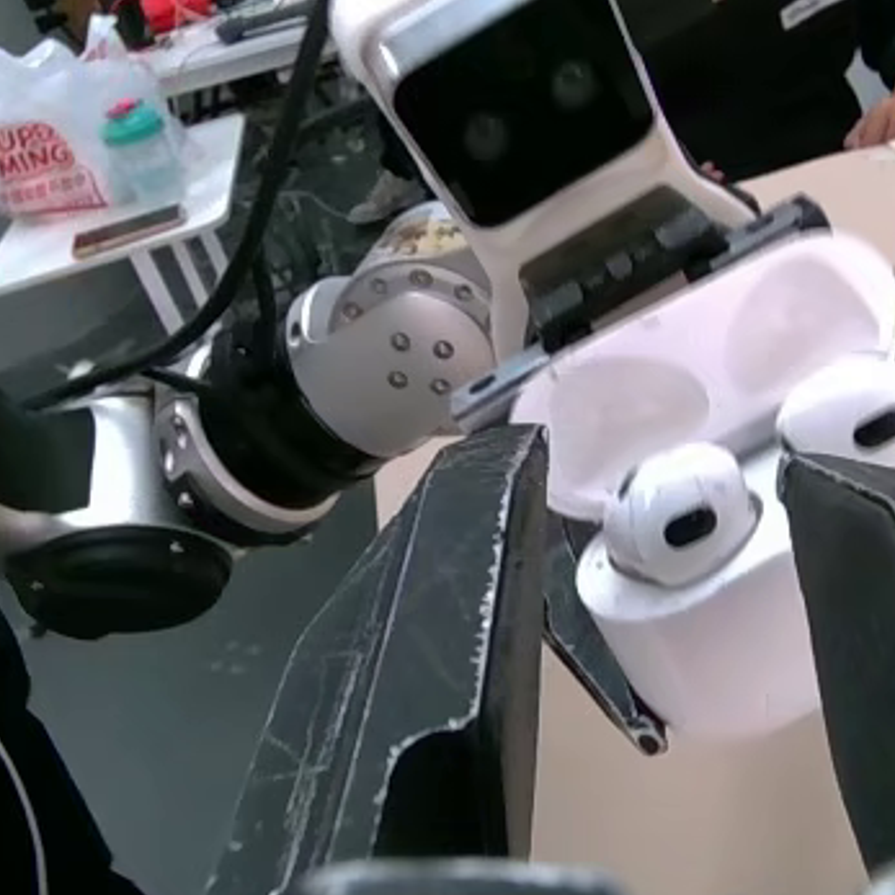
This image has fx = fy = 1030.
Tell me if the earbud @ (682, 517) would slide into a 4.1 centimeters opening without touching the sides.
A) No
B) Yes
B)
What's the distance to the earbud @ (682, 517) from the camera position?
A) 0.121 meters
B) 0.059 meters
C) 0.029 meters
A)
